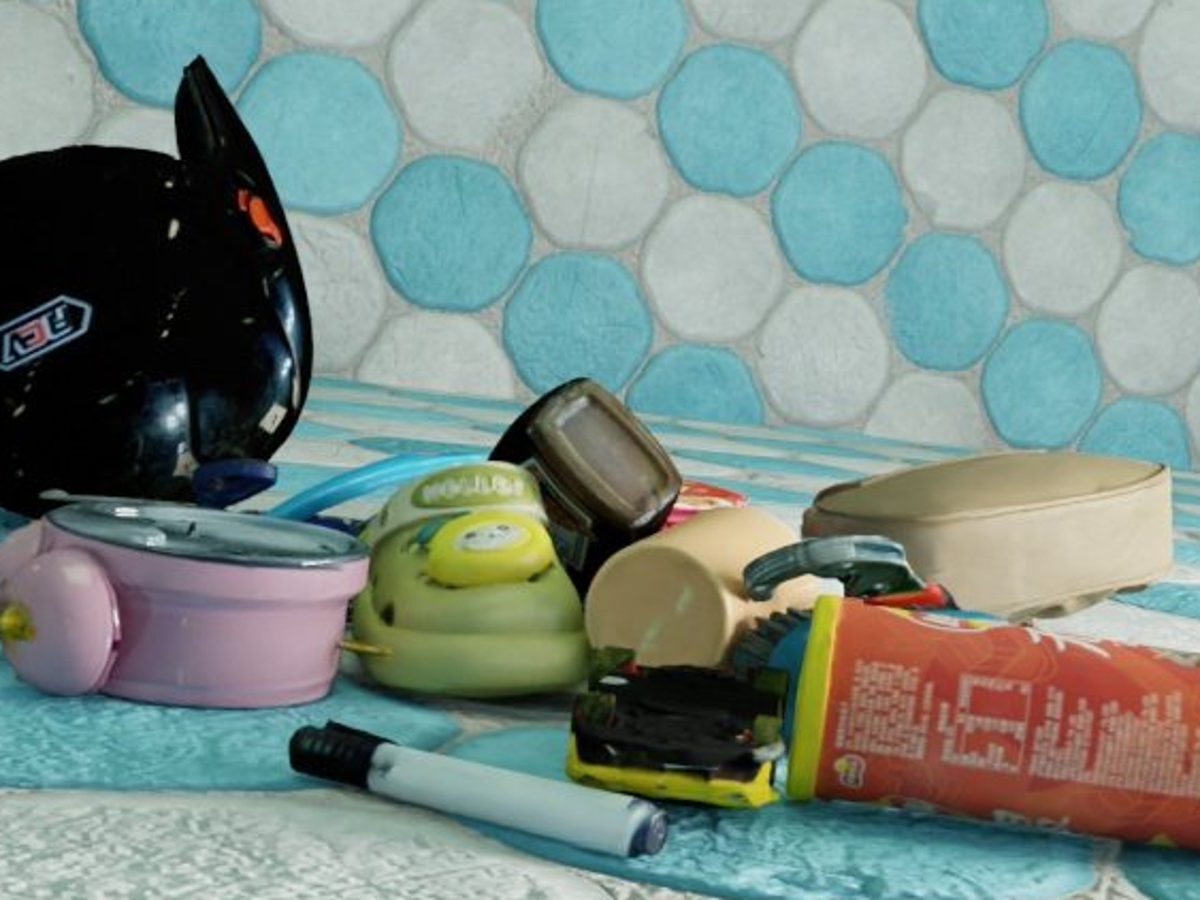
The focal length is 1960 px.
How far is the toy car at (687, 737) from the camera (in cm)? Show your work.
Edges: (572, 715), (784, 746)
Actual size across the line of sight: about 7.1 cm
Size in the image = sqrt((784 - 572)^2 + (746 - 715)^2) = 214 px
Distance = focal length * actual size / size in the image = 1960 * 7.1 / 214 = 65.0 cm
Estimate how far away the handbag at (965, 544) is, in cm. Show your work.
Edges: (803, 534), (1174, 534)
Actual size across the line of sight: about 20.8 cm
Size in the image = 1174 - 803 = 371 px
Distance = focal length * actual size / size in the image = 1960 * 20.8 / 371 = 109.9 cm
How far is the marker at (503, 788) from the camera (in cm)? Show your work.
Edges: (289, 745), (666, 836)
Actual size across the line of sight: about 11.8 cm
Size in the image = sqrt((666 - 289)^2 + (836 - 745)^2) = 388 px
Distance = focal length * actual size / size in the image = 1960 * 11.8 / 388 = 59.6 cm
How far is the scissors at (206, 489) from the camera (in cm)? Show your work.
Edges: (41, 495), (353, 524)
Actual size across the line of sight: about 15.8 cm
Size in the image = sqrt((353 - 41)^2 + (524 - 495)^2) = 313 px
Distance = focal length * actual size / size in the image = 1960 * 15.8 / 313 = 98.9 cm
